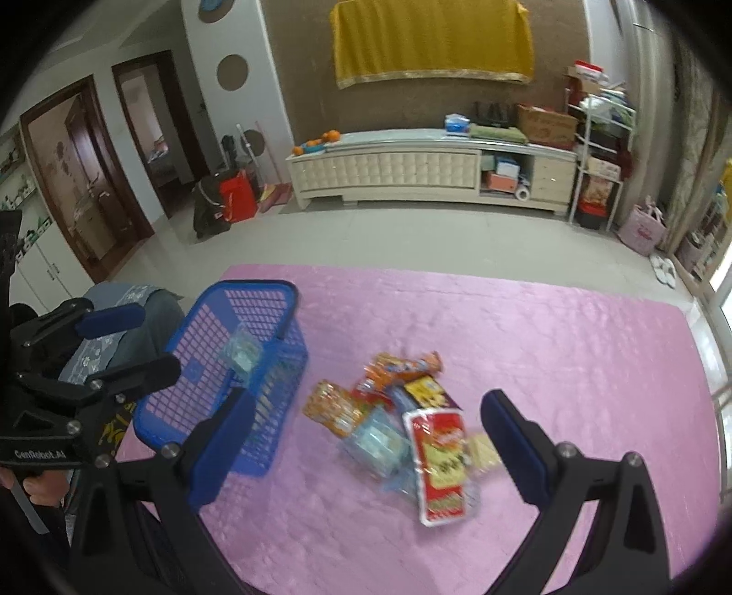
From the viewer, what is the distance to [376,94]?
1.396m

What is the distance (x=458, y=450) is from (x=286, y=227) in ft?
5.436

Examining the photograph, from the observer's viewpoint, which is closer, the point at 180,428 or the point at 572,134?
the point at 180,428

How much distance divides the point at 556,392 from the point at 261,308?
0.453 metres

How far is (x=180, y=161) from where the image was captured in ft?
9.099

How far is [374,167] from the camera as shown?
1459 millimetres

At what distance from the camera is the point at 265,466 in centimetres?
30.2

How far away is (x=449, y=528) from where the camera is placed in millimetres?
237

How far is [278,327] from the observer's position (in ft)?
1.015

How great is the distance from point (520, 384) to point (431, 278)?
255 millimetres

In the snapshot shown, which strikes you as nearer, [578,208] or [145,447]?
[145,447]

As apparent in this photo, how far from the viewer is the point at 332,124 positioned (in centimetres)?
161.7

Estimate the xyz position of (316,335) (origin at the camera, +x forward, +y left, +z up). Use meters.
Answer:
(0.459, 0.085, -0.041)

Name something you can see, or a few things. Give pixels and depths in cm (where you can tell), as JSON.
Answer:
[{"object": "orange bag", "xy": [333, 408], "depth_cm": 35.8}, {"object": "white low cabinet", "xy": [412, 172], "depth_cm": 143.4}, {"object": "clear blue pack", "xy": [380, 442]}, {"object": "pink table cover", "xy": [572, 348], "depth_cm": 36.1}, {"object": "clear bag", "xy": [241, 354]}]

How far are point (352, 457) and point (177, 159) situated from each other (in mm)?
4218

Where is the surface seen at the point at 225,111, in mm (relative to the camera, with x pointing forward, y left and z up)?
(1541, 1093, 1531)

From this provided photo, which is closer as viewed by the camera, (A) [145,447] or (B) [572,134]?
(A) [145,447]

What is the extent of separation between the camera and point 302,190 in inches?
65.77
